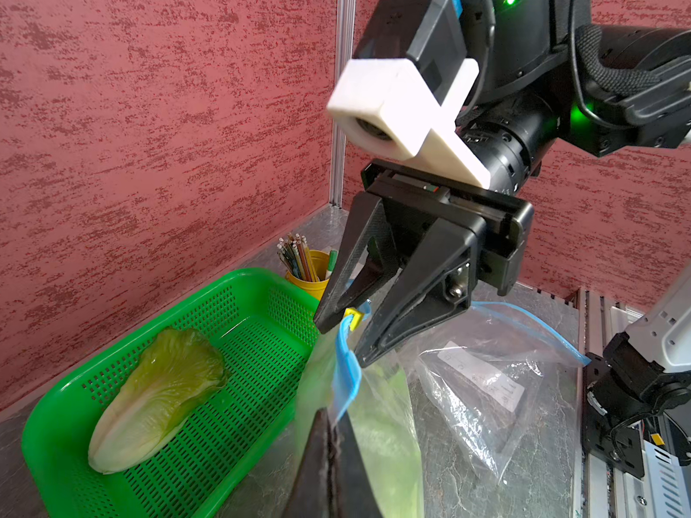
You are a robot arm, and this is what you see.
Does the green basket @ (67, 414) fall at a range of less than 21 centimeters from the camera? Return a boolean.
false

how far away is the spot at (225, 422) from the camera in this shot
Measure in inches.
17.0

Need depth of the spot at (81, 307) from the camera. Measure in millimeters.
473

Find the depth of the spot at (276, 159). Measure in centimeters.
72.9

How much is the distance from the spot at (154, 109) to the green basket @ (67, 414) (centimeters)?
42.7

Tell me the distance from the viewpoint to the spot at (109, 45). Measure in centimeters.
37.9

